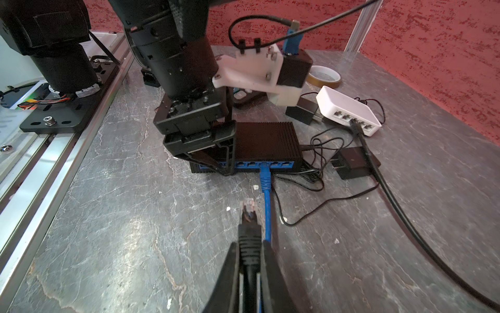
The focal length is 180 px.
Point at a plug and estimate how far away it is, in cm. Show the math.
Pixel: (351, 165)
Opposite edges: (343, 148), (356, 177)
Size in the image = sqrt((356 - 343)**2 + (177 - 148)**2) = 32 px
Physical size ~ 4.1 cm
Distance from the camera = focal length * physical size / size in the image = 180 * 4.1 / 32 = 23.1 cm
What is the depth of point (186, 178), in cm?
22.1
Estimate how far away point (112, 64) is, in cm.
36.5
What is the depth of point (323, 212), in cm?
21.1
